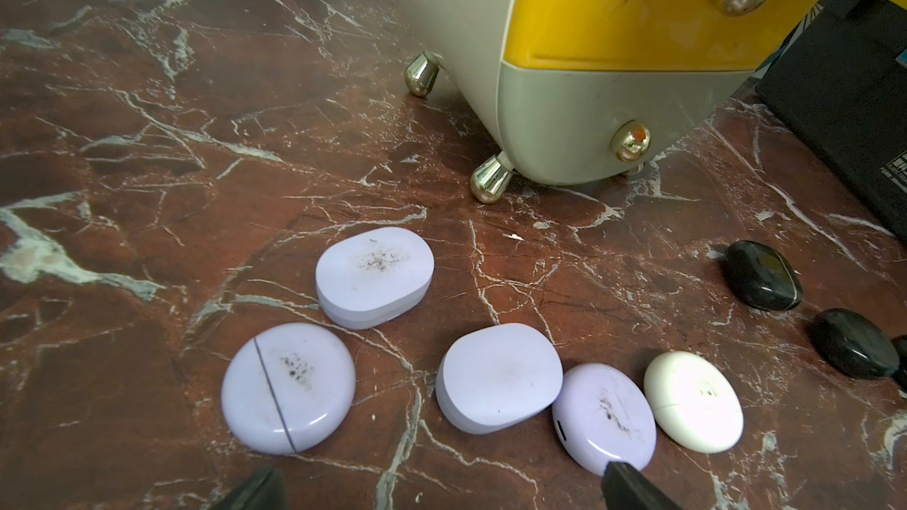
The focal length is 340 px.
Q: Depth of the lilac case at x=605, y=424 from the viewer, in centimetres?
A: 15.2
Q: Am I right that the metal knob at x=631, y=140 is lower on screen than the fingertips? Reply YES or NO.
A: NO
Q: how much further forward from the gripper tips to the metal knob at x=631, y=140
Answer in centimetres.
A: 16.5
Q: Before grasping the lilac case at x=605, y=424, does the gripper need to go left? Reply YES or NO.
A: NO
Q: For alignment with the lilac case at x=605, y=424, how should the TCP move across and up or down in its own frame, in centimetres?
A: right: 7.3; down: 3.3
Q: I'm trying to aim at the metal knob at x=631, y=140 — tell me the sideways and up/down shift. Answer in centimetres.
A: right: 11.9; up: 7.0
